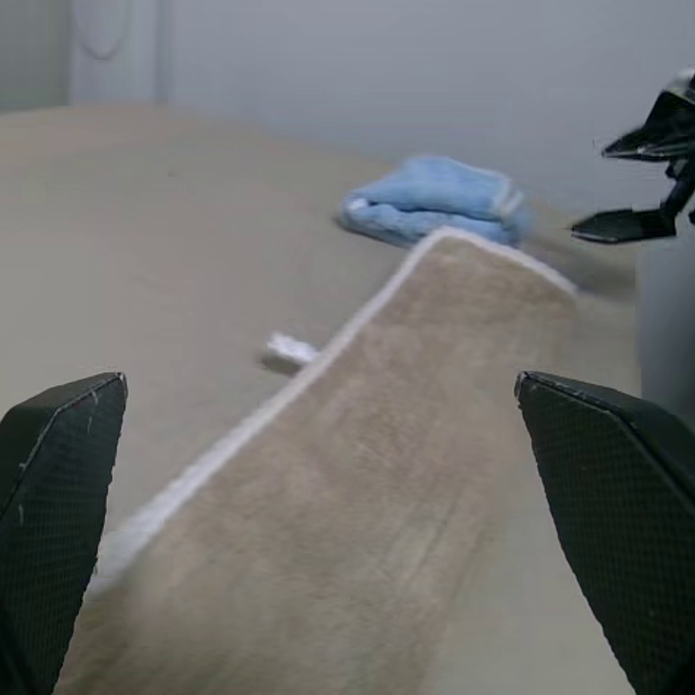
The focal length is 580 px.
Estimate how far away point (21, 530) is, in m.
0.063
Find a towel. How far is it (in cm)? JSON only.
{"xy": [434, 192], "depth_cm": 50.6}
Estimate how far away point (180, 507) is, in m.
0.219
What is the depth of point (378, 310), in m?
0.378
